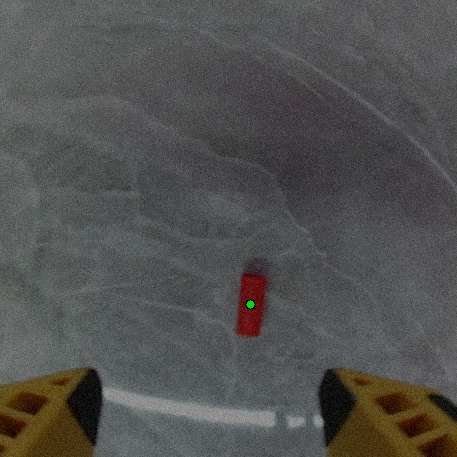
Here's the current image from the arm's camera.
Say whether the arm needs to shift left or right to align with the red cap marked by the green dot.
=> Right.
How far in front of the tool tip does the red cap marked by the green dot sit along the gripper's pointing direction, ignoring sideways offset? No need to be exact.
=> 92 millimetres.
